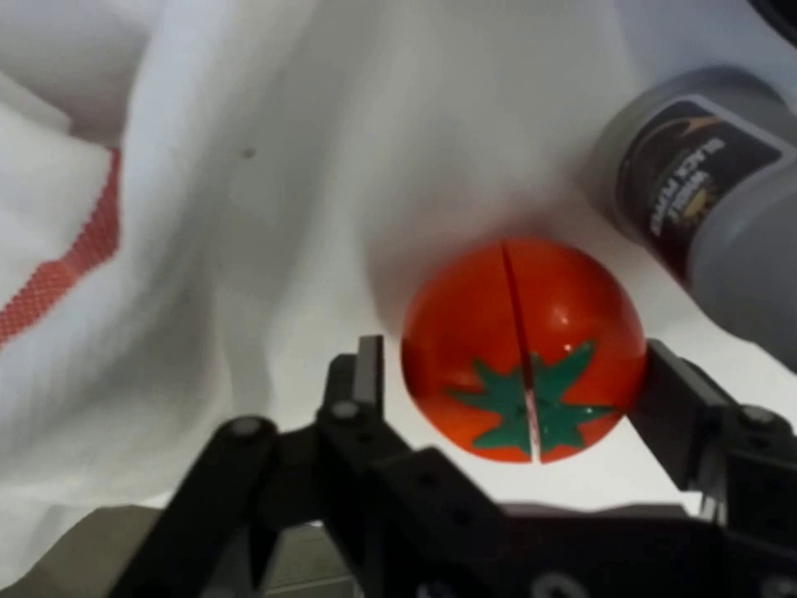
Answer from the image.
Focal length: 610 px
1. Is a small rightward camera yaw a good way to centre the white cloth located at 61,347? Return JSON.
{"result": "no"}
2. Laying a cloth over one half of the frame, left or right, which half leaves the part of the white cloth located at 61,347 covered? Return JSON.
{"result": "left"}
